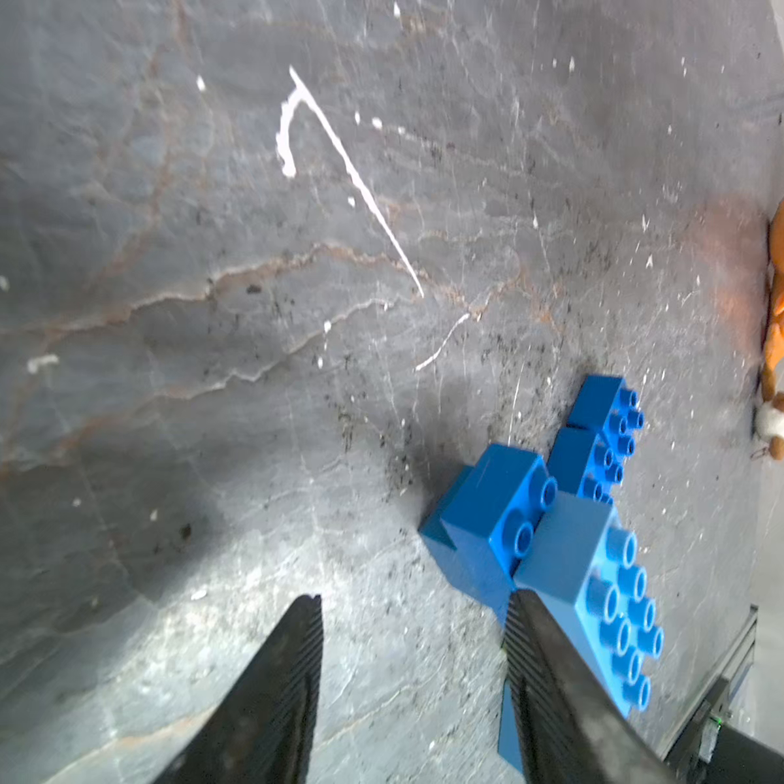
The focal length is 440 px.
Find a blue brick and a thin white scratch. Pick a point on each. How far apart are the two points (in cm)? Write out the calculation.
Blue brick: pixel (500, 502), depth ≈ 13.2 cm
Thin white scratch: pixel (300, 96), depth ≈ 11.4 cm
Offset in the image plane ≈ 11.7 cm
Depth offset = 13.2 − 11.4 = 1.8 cm
Distance = √(offset in the image plane² + depth offset²) = √(11.7² + 1.8²) = 11.8 cm
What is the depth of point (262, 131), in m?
0.108
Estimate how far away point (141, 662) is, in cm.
9.6
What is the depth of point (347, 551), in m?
0.133
